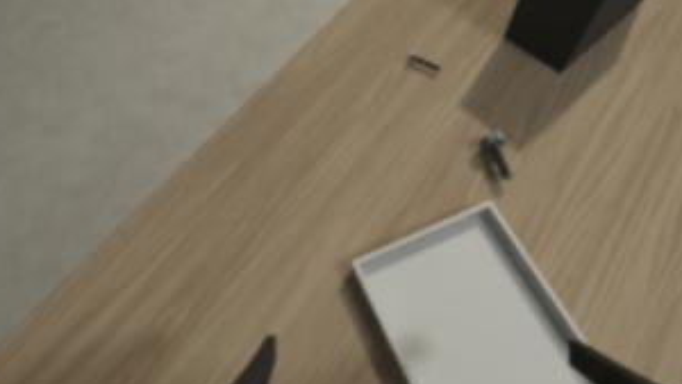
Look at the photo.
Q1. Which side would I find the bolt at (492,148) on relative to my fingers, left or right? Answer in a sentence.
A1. To bring the tool in line with the bolt at (492,148), nudge it right.

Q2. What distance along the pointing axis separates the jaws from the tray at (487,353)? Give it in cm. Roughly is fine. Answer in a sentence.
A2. The approach depth from the fingertips to the tray at (487,353) is about 6 cm.

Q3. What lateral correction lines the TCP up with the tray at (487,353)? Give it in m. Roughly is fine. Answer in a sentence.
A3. The sideways correction needed to align the end effector with the tray at (487,353) is 0.04 m right.

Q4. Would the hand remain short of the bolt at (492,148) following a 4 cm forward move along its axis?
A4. Yes.

